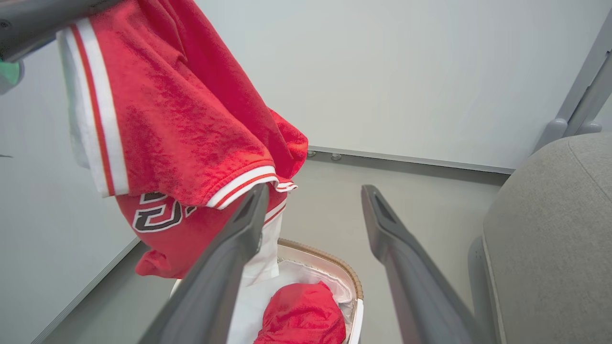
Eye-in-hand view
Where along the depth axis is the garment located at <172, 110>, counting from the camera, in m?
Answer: 0.135 metres
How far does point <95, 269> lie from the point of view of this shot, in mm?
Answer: 500 millimetres
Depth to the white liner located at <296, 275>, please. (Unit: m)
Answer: 0.459 metres
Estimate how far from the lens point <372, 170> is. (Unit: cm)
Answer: 80.3 centimetres
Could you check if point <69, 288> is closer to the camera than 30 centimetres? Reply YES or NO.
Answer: NO
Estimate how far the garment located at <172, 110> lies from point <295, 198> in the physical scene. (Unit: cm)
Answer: 61.7 centimetres
